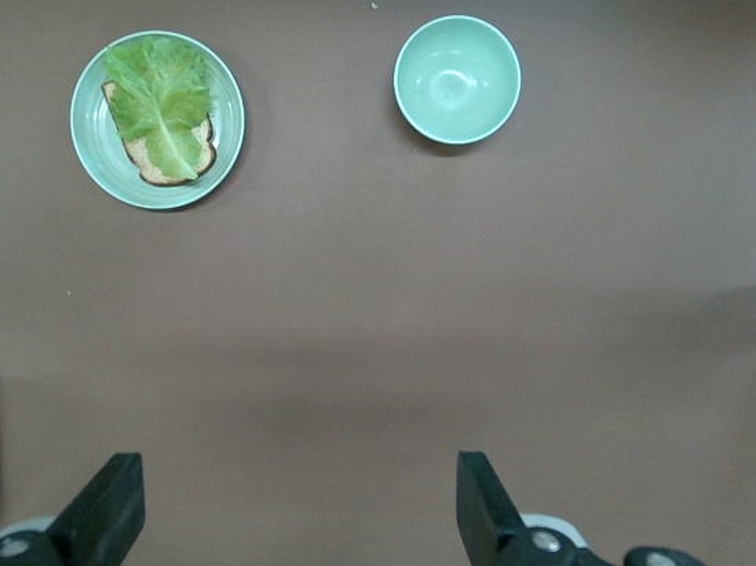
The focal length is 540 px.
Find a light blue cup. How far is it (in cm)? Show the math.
Position in the image: (457, 69)
Edge pixels: (457, 15), (457, 143)
Apparent size = 143 - 15 = 128 px
Physical size ≈ 13.5 cm
Distance from the camera = focal length * physical size / apparent size = 540 * 13.5 / 128 = 57.0 cm
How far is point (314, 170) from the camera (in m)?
0.63
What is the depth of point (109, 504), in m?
0.13
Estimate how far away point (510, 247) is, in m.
0.63
